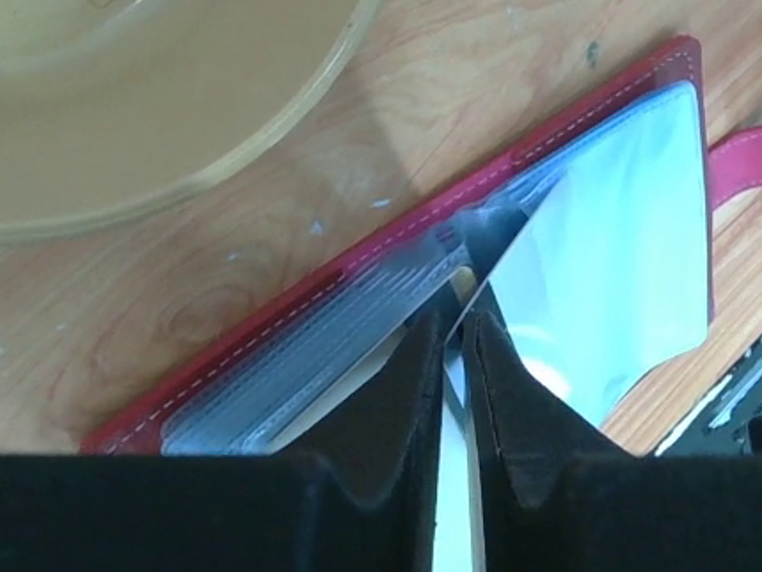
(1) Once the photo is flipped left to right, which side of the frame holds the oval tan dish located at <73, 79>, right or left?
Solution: right
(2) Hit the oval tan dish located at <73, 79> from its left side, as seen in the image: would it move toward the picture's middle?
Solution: yes
